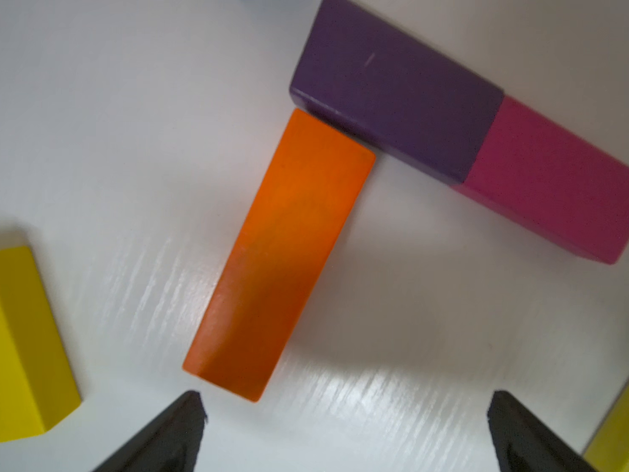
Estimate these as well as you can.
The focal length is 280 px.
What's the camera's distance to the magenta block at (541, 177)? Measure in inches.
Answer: 3.7 in
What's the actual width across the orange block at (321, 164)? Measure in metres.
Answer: 0.029 m
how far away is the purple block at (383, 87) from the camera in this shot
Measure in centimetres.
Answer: 8.7 cm
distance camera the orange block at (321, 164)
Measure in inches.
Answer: 3.6 in
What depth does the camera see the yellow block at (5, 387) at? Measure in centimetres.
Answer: 9.5 cm
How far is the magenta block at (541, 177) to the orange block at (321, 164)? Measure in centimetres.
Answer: 7.2 cm
